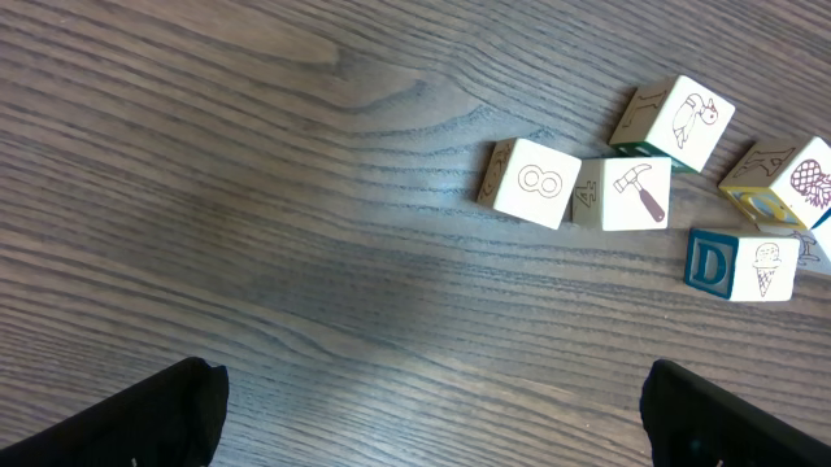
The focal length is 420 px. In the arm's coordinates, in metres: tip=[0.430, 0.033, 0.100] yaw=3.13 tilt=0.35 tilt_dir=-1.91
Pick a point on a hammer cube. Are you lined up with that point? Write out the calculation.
Hammer cube: pixel (621, 190)
Spot straight below the gripper: (389, 278)
Gap right in the picture ≈ 0.094 m
Gap up in the picture ≈ 0.043 m
Picture right, in the arm's axes = (cos(yaw), sin(yaw)) = (cos(3.13), sin(3.13)) = (-1.000, 0.012)
Picture up, in the arm's axes = (-sin(yaw), cos(yaw)) = (-0.012, -1.000)
Move = gap right · picture right + gap up · picture up = 0.094 · (-1.000, 0.012) + 0.043 · (-0.012, -1.000) = (-0.095, -0.042) m
Goal = tip + move = (0.430, 0.033) + (-0.095, -0.042) = (0.335, -0.009) m
Length of the move = √((-0.095)² + (-0.042)²) = 0.104 m
Lined up (within 0.02 m)? 0.104 ≥ 0.02, so no
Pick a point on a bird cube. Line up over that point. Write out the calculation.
Bird cube: pixel (677, 116)
Spot straight below the gripper: (389, 278)
Gap right in the picture ≈ 0.116 m
Gap up in the picture ≈ 0.073 m
Picture right, in the arm's axes = (cos(yaw), sin(yaw)) = (cos(3.13), sin(3.13)) = (-1.000, 0.012)
Picture up, in the arm's axes = (-sin(yaw), cos(yaw)) = (-0.012, -1.000)
Move = gap right · picture right + gap up · picture up = 0.116 · (-1.000, 0.012) + 0.073 · (-0.012, -1.000) = (-0.117, -0.072) m
Goal = tip + move = (0.430, 0.033) + (-0.117, -0.072) = (0.313, -0.039) m
Length of the move = √((-0.117)² + (-0.072)²) = 0.137 m
Lined up to begin with (within 0.02 m)? 0.137 ≥ 0.02, so no
